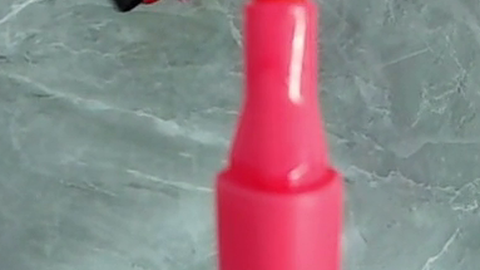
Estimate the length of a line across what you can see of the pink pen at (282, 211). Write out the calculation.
Physical span: about 1.4 cm
Endpoints: (217, 211), (341, 211)
Apparent span = 341 - 217 = 124 px
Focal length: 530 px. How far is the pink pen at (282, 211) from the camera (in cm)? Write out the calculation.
Distance = focal length * physical span / apparent span = 530 * 1.4 / 124 = 6.0 cm
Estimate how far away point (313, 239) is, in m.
0.06
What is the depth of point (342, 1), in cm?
37.9
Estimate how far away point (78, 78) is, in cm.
25.3
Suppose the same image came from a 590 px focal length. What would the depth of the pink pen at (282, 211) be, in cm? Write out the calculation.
Distance = focal length * physical span / apparent span = 590 * 1.4 / 124 = 6.7 cm
